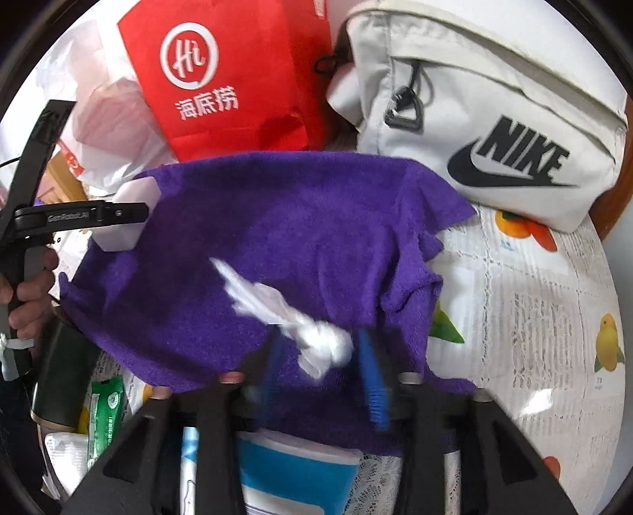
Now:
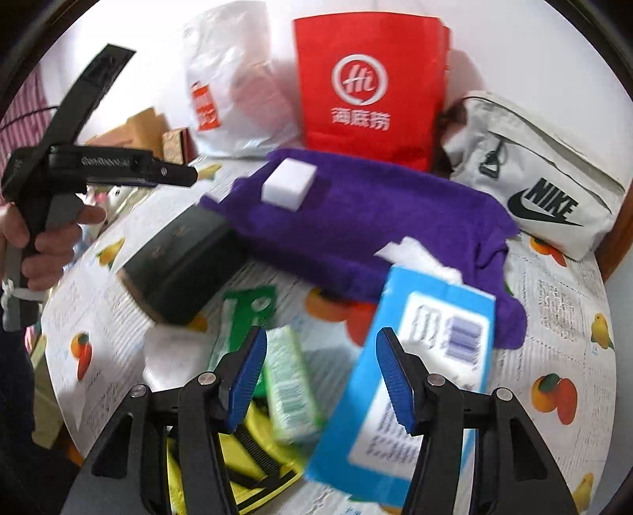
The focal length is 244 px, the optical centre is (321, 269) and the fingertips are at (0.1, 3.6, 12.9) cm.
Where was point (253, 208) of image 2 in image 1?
[104, 268]
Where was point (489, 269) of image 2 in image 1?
[407, 316]
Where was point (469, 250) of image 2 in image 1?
[372, 277]
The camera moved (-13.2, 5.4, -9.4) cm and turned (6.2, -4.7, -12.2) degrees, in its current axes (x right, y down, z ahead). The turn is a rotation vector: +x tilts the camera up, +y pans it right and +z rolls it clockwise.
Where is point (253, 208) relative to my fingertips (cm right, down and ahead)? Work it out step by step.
Same point in image 1: (104, 268)
Lens distortion: too large to triangulate
Estimated depth ≈ 31.0 cm
Right of the camera ≈ -9.2 cm
Down from the camera ≈ -8.1 cm
From the fingertips = (right, down, depth) − fingertips = (-9.2, -8.1, 31.0) − (0.1, 3.6, 12.9) = (-9.3, -11.7, 18.1) cm
Would the fingertips close on that exact spot? no
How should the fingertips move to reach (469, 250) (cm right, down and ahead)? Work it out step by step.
Same point in image 1: (372, 277)
Lens distortion: too large to triangulate
Estimated depth ≈ 24.5 cm
Right of the camera ≈ 17.1 cm
Down from the camera ≈ -2.1 cm
From the fingertips = (right, down, depth) − fingertips = (17.1, -2.1, 24.5) − (0.1, 3.6, 12.9) = (17.0, -5.7, 11.6) cm
Would the fingertips close on that exact spot? no
